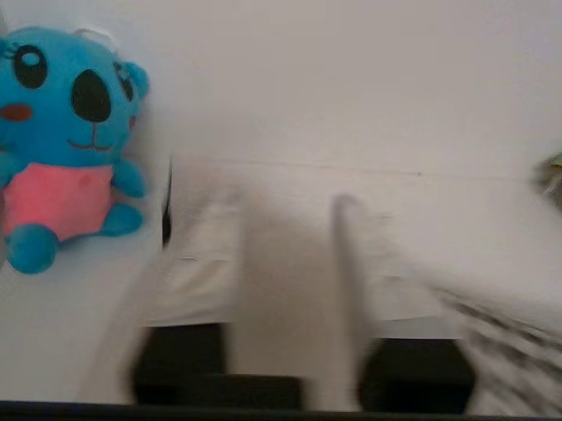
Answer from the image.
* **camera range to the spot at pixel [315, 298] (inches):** 14.5
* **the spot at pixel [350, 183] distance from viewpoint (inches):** 19.2
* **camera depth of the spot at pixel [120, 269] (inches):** 13.8
